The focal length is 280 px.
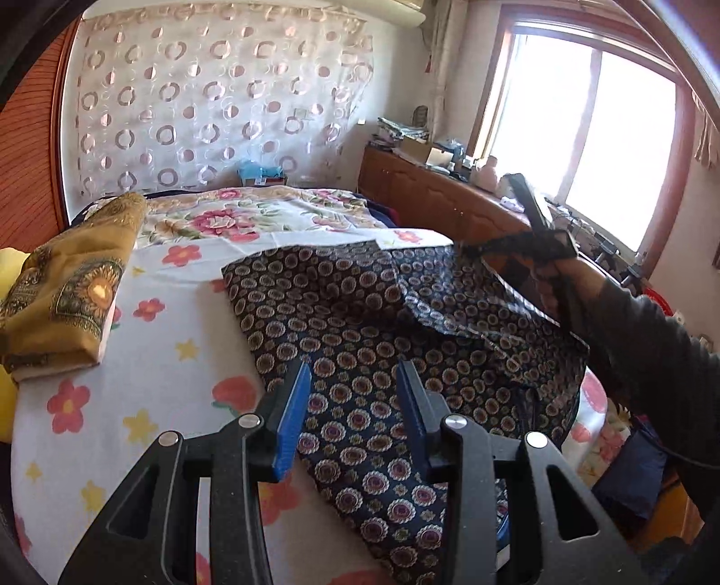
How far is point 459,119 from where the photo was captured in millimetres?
1606

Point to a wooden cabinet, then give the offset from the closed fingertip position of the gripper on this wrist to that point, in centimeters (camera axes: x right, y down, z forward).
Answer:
(450,203), offset (55.9, -59.9, 131.5)

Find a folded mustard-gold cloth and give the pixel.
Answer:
(68, 288)

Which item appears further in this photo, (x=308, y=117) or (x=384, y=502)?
(x=308, y=117)

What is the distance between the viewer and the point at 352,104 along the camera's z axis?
1.704 metres

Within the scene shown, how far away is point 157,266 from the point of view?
0.899ft

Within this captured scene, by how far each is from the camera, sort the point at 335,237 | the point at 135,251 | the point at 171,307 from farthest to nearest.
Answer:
1. the point at 335,237
2. the point at 135,251
3. the point at 171,307

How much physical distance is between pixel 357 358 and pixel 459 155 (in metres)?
1.924

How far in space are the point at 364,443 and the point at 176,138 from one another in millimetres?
2002

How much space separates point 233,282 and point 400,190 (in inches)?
68.47

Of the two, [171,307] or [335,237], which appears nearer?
[171,307]

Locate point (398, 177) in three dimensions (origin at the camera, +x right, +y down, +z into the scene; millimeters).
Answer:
(319, -864, 1765)

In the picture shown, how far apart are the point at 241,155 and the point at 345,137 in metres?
0.805

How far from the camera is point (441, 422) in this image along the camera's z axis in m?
0.077

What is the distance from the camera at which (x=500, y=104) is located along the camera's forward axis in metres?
1.364

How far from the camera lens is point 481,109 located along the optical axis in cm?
144.0

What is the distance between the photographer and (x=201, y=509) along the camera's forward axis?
105 millimetres

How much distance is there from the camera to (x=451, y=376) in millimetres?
216

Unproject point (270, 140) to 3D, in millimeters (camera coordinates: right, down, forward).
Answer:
(-581, -1140, 1655)
